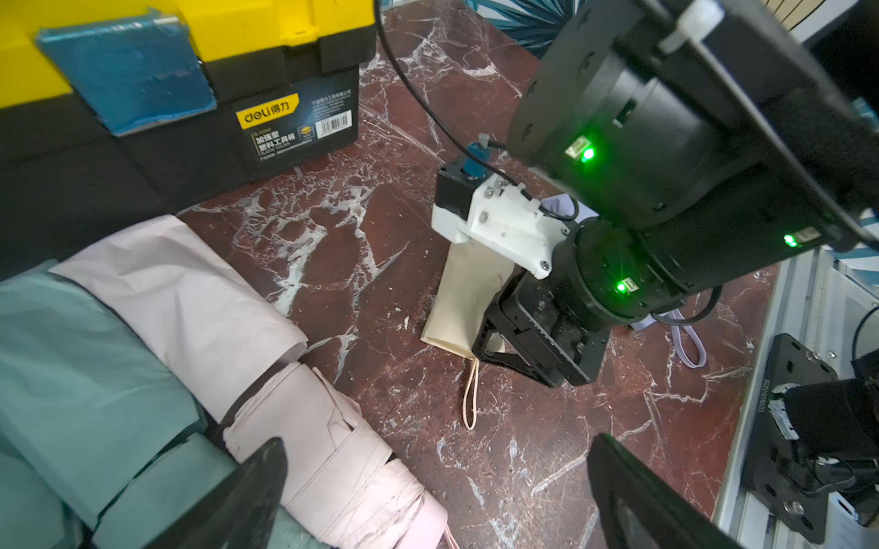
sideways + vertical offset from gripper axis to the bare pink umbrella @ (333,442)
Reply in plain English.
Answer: To center the bare pink umbrella @ (333,442) on the tool axis, the gripper moves 7.1 cm left and 10.0 cm down.
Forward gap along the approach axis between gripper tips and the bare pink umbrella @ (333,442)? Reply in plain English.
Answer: Measured along the approach axis, the fingertips are short of the bare pink umbrella @ (333,442) by 7.4 cm.
